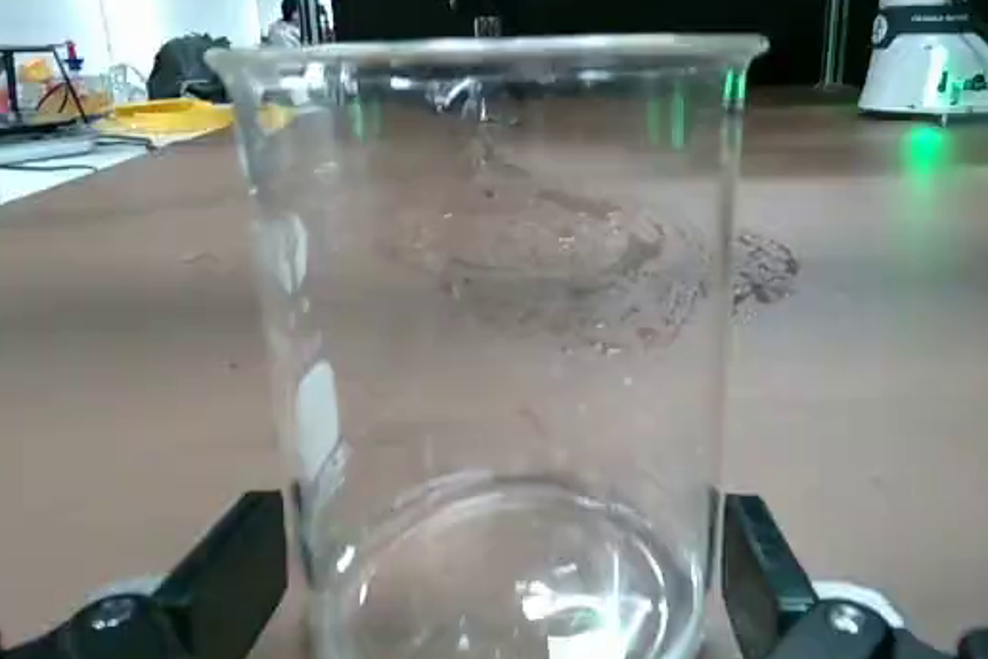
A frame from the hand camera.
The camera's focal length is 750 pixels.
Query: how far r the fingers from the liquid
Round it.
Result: About 2 cm straight-line.
